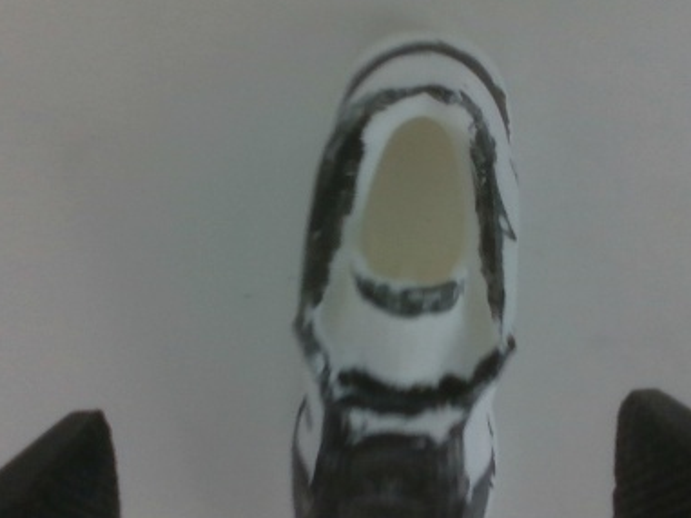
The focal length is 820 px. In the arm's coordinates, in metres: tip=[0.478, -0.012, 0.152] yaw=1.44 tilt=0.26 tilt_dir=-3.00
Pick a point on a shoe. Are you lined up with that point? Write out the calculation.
Shoe: pixel (403, 319)
Going straight down, the gripper lands at: (383, 363)
Gap right in the picture ≈ 0.005 m
Gap up in the picture ≈ 0.011 m
Picture right, in the arm's axes = (cos(yaw), sin(yaw)) = (cos(1.44), sin(1.44)) = (0.130, 0.991)
Picture up, in the arm's axes = (-sin(yaw), cos(yaw)) = (-0.991, 0.130)
Move = gap right × picture right + gap up × picture up = 0.005 × (0.130, 0.991) + 0.011 × (-0.991, 0.130) = (-0.010, 0.006) m
Target = tip + move = (0.478, -0.012) + (-0.010, 0.006) = (0.468, -0.006) m
Distance to move = √((-0.010)² + 0.006²) = 0.012 m
Lined up (within 0.02 m)? 0.012 < 0.02, so yes
